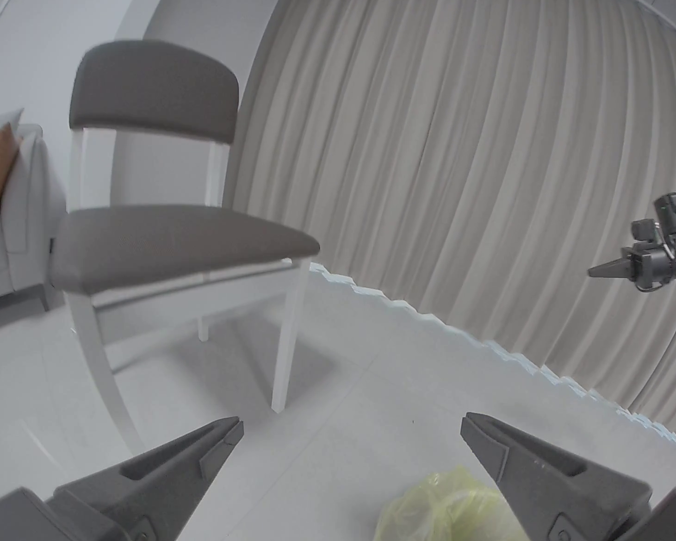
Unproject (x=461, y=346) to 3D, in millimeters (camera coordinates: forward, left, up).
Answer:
(1122, -648, -388)

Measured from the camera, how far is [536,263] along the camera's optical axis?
3.443 ft

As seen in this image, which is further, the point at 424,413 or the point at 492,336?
the point at 492,336

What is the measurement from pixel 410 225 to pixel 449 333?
65.1 cm

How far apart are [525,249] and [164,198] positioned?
230.0 cm

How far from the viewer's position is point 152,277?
0.188 meters

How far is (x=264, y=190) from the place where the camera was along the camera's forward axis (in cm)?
180.5

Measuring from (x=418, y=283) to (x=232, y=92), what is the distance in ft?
4.126

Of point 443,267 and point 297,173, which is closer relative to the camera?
point 443,267

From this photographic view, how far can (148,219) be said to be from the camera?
30.2 cm

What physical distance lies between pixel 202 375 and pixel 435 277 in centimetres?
119.0

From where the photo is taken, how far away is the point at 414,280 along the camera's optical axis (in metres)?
1.397

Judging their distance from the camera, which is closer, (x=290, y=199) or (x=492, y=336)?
(x=492, y=336)

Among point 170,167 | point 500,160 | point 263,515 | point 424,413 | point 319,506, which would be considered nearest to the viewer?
point 263,515

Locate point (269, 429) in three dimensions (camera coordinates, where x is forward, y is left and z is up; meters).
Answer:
(0.485, 0.169, -0.375)

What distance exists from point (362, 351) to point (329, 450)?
45.6 cm

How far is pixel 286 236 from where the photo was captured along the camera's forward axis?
0.390m

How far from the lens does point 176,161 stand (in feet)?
4.875

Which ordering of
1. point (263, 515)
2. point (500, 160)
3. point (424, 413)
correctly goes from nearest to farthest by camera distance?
point (263, 515) → point (424, 413) → point (500, 160)

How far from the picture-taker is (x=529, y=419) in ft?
2.182

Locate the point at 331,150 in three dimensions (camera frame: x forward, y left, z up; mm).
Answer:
(1473, 43, 772)

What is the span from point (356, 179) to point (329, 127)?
0.445 meters

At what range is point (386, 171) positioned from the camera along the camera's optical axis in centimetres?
137.8
